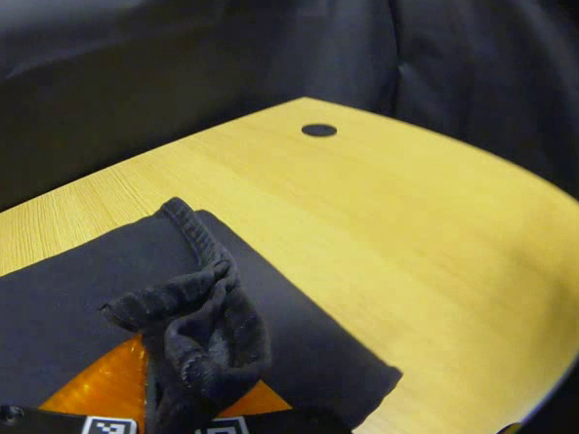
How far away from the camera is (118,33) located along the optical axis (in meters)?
0.266

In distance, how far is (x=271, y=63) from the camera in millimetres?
442

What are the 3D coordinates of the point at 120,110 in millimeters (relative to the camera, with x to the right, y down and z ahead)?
(-201, -154, 326)

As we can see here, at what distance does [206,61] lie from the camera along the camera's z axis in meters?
0.366

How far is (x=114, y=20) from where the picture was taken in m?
0.253

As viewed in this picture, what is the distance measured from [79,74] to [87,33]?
5.9 centimetres

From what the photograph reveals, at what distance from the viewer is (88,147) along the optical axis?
0.320m

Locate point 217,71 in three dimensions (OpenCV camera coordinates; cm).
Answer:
(-8.6, -23.1, 38.6)

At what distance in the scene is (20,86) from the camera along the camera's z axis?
21.6cm

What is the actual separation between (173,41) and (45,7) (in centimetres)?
16.8

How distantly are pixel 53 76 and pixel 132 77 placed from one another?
99 mm

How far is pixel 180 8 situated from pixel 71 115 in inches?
8.30

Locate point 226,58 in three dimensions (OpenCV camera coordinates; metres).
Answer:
(-0.071, -0.254, 0.383)

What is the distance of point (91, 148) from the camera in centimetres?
32.4

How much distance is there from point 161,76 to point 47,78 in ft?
0.476

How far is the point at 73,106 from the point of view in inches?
10.99

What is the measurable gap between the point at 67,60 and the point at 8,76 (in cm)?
7.4

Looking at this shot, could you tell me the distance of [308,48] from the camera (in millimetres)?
465
